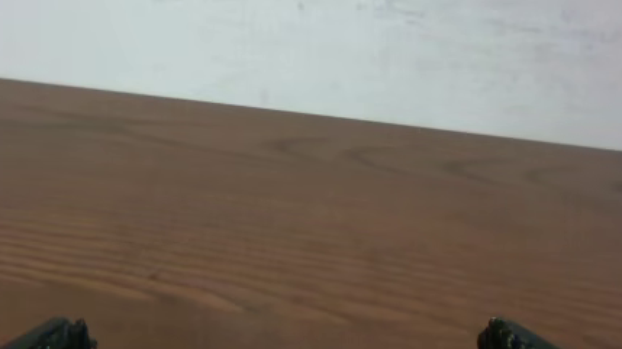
camera range to the spot at (535, 158): 596mm
the pale wall at (324, 5) depth: 554mm
range to the spot at (279, 160): 507mm
depth reading for the spot at (144, 258): 348mm
farther from camera (the spot at (10, 249) vs the spot at (524, 278)): the spot at (524, 278)
the spot at (151, 325) camera distance: 296mm
